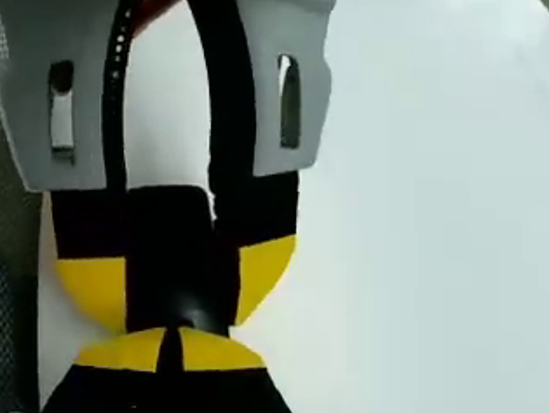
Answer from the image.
How far is the remote at (168, 236) from me, looking through this camera? (Unit: inches) It's about 6 inches away.
How far is the point at (349, 201) from me, looking through this camera? (Unit: inches) It's about 8 inches away.
How far is the point at (410, 338) from me, looking through this camera? (Unit: inches) It's about 7 inches away.
How far is the point at (349, 230) from me, looking through this camera? (Unit: inches) It's about 8 inches away.
How far is the point at (42, 103) from me, looking through this camera? (Unit: inches) It's about 3 inches away.
How far is the point at (351, 408) from me, looking through this camera? (Unit: inches) It's about 6 inches away.
